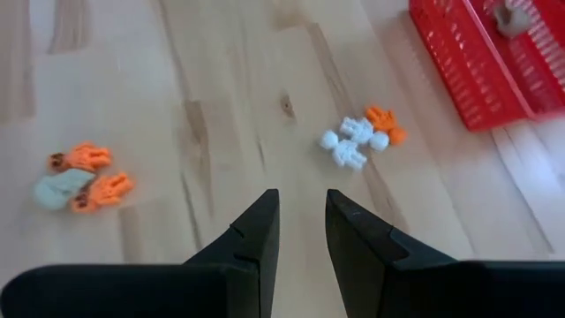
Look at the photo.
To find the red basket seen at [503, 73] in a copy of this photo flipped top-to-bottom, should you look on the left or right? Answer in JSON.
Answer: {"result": "right"}
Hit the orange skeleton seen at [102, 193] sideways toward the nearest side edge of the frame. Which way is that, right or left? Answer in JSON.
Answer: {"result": "left"}
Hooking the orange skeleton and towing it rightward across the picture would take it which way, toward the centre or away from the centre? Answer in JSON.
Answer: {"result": "toward the centre"}
